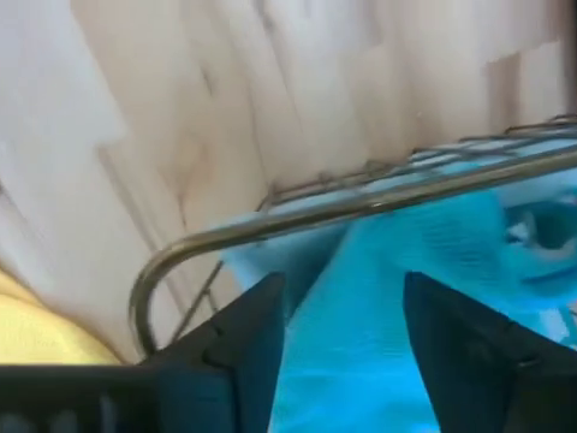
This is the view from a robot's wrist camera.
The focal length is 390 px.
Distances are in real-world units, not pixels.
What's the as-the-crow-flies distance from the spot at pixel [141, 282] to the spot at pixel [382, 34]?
0.161 m
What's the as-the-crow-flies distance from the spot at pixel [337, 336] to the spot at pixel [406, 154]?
0.115 m
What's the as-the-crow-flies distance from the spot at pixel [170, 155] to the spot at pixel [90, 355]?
0.121 m
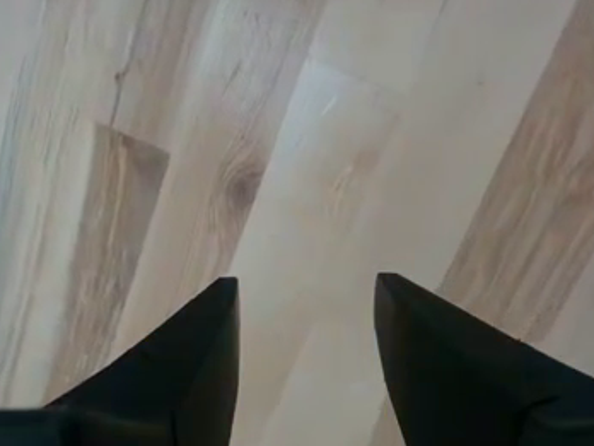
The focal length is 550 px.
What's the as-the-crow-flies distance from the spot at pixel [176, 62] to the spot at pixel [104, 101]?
0.040 m
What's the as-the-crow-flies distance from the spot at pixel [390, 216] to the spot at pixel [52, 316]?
0.179 m
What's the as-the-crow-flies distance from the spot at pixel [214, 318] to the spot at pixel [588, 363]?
0.203 m
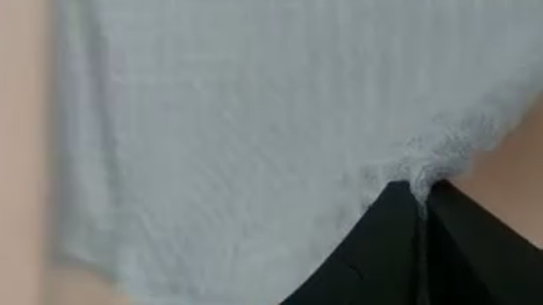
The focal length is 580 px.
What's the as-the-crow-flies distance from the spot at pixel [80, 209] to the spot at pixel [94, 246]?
0.015 m
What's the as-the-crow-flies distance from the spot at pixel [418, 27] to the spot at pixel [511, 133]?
0.038 m
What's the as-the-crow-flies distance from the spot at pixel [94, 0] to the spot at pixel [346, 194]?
0.109 m
